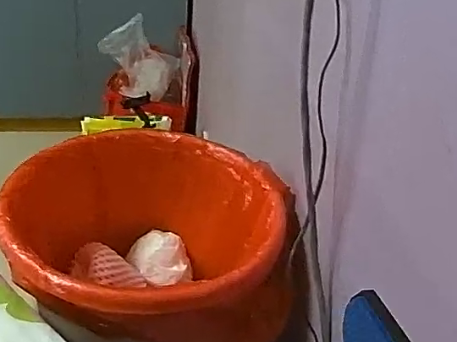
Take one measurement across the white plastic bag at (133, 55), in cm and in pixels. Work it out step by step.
True span ≈ 27.5 cm
Endpoints: (113, 30), (164, 95)
Span in the image = √((164 − 113)² + (95 − 30)²) = 83 px
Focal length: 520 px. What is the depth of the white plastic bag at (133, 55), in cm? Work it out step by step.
Depth = focal length × true span ÷ span in the image = 520 × 27.5 ÷ 83 = 172.3 cm
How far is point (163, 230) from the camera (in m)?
0.615
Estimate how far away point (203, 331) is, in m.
0.391
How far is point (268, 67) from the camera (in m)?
0.612
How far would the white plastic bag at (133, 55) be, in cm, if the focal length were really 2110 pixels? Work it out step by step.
Depth = focal length × true span ÷ span in the image = 2110 × 27.5 ÷ 83 = 699.1 cm
